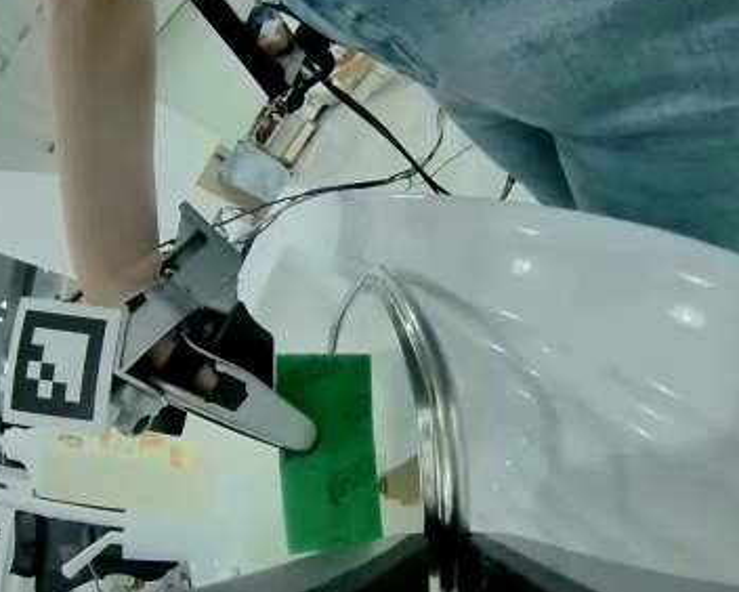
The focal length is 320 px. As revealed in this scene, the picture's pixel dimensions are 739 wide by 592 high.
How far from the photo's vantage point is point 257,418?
188 millimetres

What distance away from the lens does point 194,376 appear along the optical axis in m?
0.182

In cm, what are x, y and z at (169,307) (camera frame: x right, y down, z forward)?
(-11.8, 0.2, 18.1)

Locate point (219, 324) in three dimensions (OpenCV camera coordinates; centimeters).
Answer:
(-10.4, 1.6, 22.0)

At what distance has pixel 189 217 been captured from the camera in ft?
0.710

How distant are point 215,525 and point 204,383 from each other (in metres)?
0.229

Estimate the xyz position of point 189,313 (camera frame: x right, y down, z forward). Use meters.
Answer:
(-0.111, 0.007, 0.193)

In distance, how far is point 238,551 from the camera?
0.259 m

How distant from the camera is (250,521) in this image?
302 mm

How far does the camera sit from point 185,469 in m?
0.348

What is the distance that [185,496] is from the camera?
310 mm

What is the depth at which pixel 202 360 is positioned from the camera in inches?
7.37

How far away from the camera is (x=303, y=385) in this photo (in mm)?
220

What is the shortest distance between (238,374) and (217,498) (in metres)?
0.250
